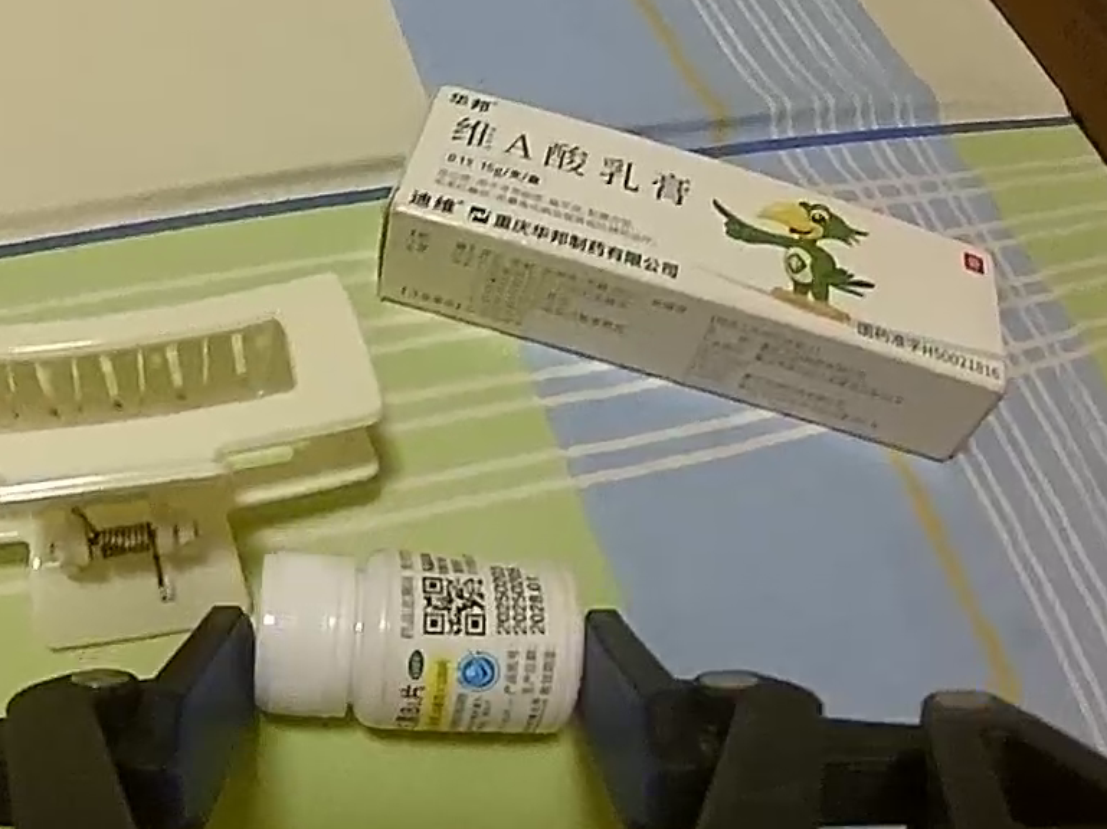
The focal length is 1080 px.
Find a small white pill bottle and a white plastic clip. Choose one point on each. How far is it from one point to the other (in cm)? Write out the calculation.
Small white pill bottle: pixel (402, 639), depth ~ 14.3 cm
White plastic clip: pixel (105, 444), depth ~ 15.8 cm
Difference in the image plane ~ 5.2 cm
Depth difference = 15.8 - 14.3 = 1.5 cm
Distance = sqrt(difference in the image plane**2 + depth difference**2) = sqrt(5.2**2 + 1.5**2) = 5.4 cm
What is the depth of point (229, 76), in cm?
24.1
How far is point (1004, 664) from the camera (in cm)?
18.4
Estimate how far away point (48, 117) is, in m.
0.227
